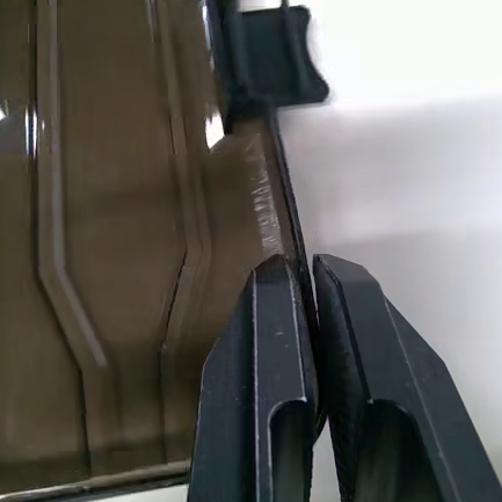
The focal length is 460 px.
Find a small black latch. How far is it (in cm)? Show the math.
Pixel: (267, 70)
Edges: (212, 50), (306, 34)
Apparent span = sqrt((306 - 212)**2 + (50 - 34)**2) = 95 px
Real span ~ 2.5 cm
Distance from the camera = focal length * real span / apparent span = 460 * 2.5 / 95 = 12.1 cm
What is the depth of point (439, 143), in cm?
12.7
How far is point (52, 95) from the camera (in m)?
0.121
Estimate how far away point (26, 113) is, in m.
0.119
